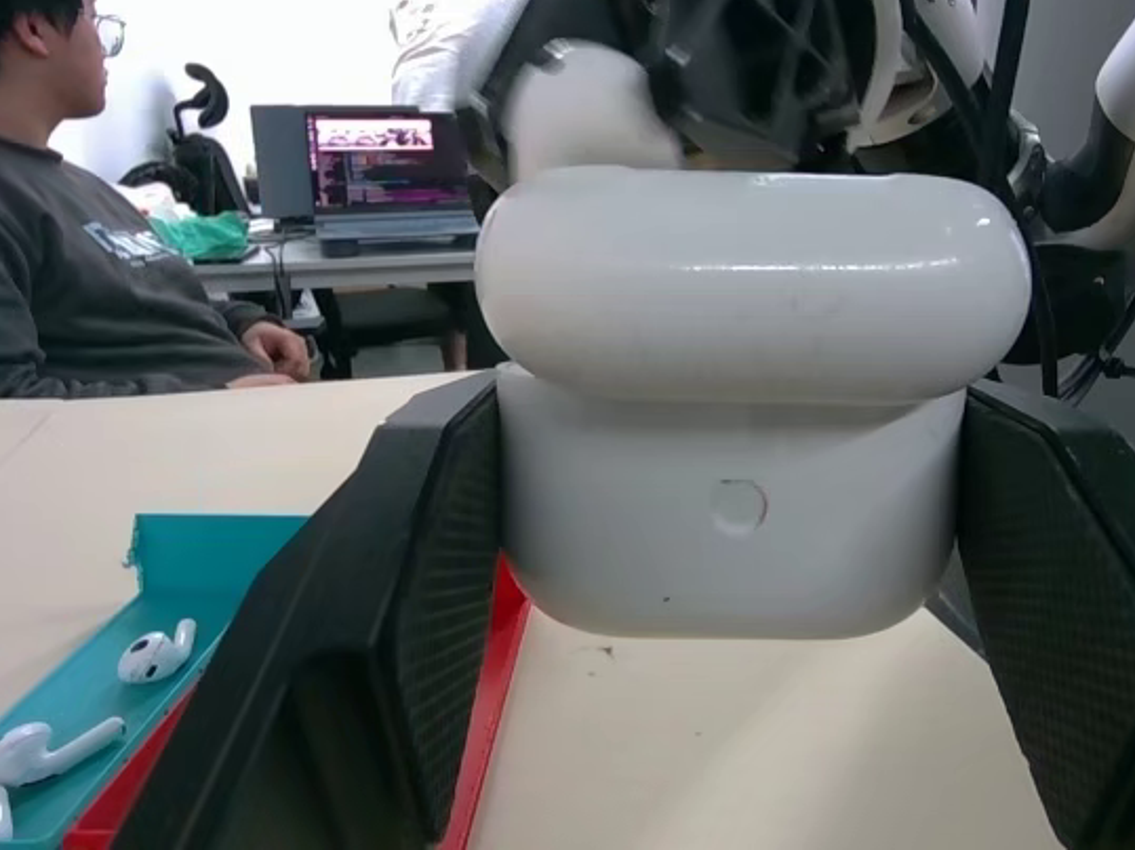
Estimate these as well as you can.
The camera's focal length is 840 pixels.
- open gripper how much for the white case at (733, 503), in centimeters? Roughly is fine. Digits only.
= 5
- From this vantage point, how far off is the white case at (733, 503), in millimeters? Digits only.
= 86
